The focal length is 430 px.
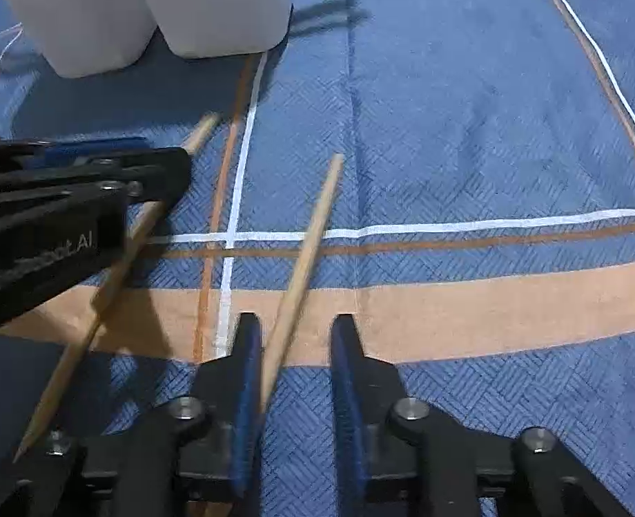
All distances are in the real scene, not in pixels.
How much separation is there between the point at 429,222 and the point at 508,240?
0.096ft

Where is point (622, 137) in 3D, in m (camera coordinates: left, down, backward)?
(-0.140, -0.050, -0.150)

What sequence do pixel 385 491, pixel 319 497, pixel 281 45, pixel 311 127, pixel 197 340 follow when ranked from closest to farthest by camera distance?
1. pixel 385 491
2. pixel 319 497
3. pixel 197 340
4. pixel 311 127
5. pixel 281 45

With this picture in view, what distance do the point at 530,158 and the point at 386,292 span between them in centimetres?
8.1

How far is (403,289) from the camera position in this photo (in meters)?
0.136

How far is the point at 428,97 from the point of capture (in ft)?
0.555

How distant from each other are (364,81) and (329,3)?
7.1 centimetres

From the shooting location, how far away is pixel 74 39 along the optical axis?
0.174 metres

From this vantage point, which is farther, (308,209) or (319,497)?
(308,209)

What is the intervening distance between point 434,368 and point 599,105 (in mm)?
146

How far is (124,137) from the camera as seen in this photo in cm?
17.9

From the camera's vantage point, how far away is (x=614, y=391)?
11.1cm

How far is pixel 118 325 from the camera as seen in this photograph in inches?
5.51

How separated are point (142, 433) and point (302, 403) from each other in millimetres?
62

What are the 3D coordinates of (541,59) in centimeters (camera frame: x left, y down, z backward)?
(-11.4, -9.6, -17.4)

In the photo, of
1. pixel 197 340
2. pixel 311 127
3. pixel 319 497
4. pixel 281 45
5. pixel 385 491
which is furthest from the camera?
pixel 281 45

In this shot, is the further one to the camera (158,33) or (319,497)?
(158,33)

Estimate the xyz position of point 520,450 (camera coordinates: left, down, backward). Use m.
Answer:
(-0.040, 0.038, -0.070)

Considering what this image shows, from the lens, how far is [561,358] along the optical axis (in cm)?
11.9

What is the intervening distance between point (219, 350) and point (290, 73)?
12.7 centimetres

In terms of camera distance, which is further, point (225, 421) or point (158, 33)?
point (158, 33)

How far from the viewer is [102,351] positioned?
136mm

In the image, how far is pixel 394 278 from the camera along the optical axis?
13.8cm
